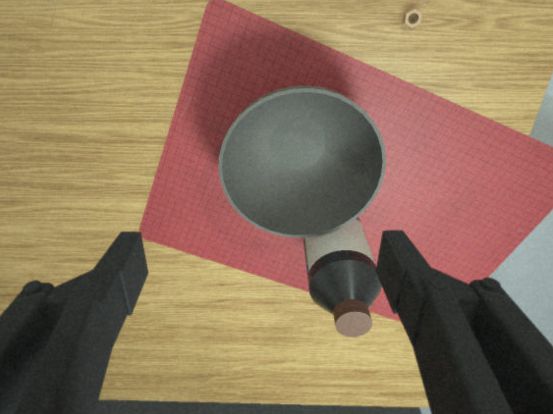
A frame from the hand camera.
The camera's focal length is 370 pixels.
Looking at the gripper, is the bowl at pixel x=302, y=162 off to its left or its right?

right

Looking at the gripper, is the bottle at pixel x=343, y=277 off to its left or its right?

right

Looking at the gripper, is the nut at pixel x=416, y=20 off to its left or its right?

right

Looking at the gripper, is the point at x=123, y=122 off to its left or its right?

left

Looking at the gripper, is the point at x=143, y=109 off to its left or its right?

left

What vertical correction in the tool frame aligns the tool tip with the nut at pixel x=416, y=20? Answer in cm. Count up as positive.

6.6

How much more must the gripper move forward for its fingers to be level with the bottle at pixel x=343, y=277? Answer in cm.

13.2

